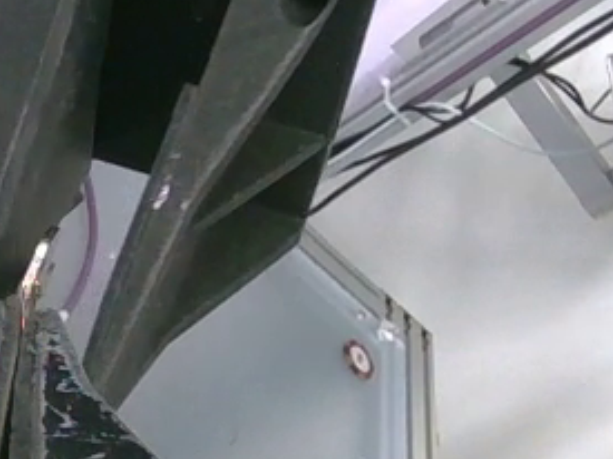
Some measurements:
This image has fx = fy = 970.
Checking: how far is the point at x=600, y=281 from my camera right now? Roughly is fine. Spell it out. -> one hundred twenty-one centimetres
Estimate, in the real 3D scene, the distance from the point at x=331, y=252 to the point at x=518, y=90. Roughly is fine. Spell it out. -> twenty-eight centimetres
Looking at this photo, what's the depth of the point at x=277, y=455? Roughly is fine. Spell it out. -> eighty centimetres
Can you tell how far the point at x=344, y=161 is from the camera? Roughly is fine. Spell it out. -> eighty-six centimetres
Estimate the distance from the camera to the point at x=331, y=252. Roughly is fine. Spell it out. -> one hundred four centimetres
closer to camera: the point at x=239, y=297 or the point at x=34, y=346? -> the point at x=34, y=346
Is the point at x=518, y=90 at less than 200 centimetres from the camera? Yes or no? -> yes
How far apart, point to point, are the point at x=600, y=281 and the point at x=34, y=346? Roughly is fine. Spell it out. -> one hundred fourteen centimetres
